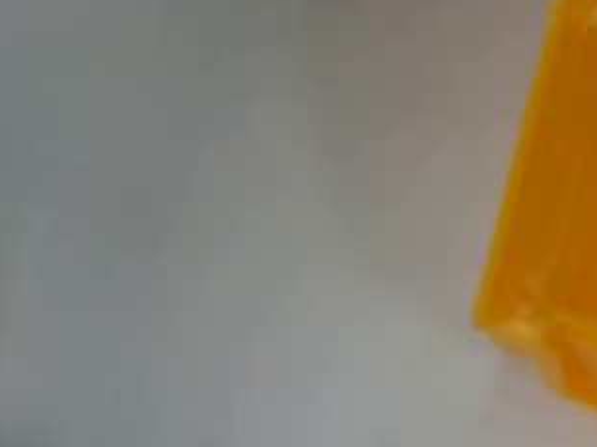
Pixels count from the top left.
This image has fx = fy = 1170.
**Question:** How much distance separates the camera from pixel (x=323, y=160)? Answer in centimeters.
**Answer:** 30.1 centimeters

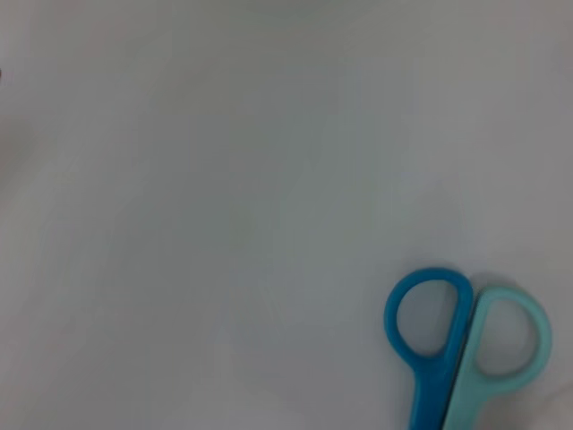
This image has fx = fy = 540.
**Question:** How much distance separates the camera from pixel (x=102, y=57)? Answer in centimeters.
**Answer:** 22.5 centimeters

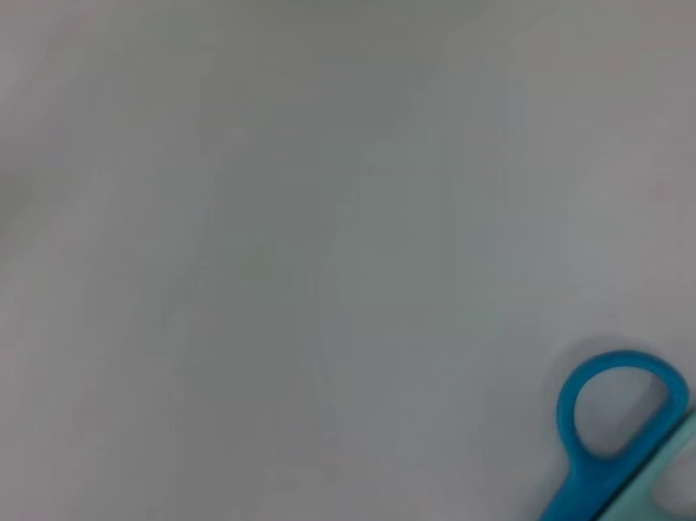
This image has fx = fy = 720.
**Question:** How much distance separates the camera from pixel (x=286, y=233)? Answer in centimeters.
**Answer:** 22.4 centimeters

